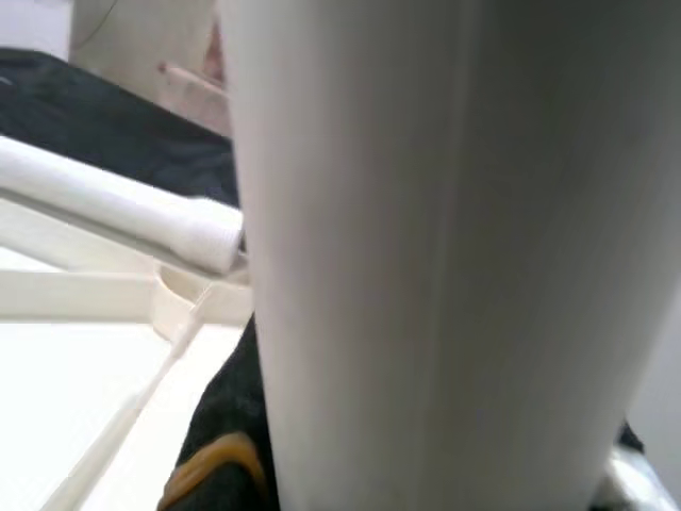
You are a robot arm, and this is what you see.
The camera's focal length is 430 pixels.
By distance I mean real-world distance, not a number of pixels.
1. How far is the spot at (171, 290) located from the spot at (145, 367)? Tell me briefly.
4.5cm
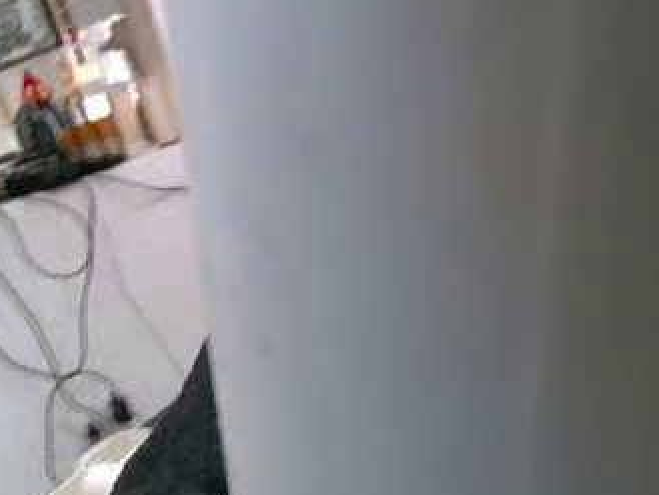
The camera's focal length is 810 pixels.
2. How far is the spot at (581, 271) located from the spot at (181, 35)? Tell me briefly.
3.3cm
